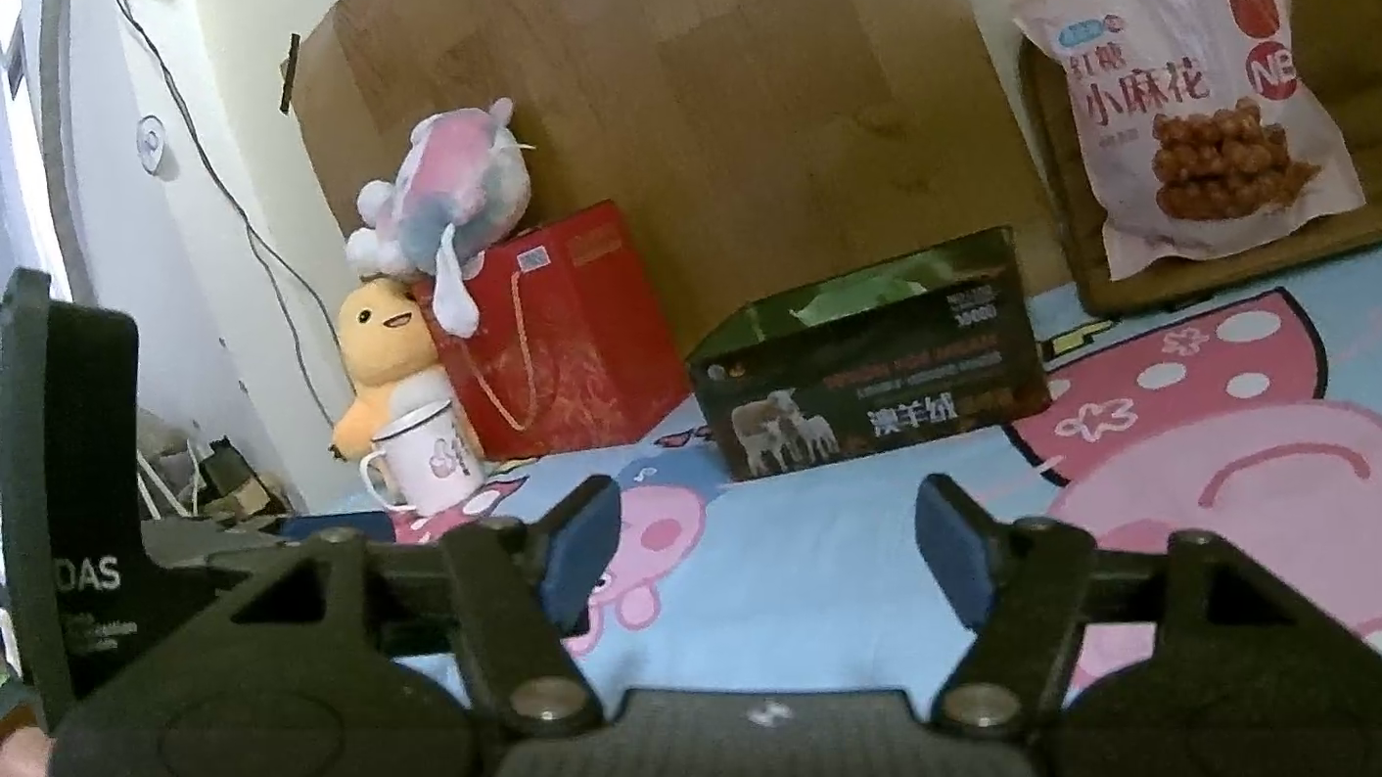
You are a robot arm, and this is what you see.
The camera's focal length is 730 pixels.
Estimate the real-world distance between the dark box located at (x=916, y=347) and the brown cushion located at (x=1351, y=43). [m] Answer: 0.484m
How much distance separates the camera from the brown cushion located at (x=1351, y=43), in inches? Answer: 17.1in
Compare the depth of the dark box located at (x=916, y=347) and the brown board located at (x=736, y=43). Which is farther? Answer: the brown board
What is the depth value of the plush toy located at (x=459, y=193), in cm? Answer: 58.1cm
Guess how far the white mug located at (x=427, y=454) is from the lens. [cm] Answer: 59.5cm
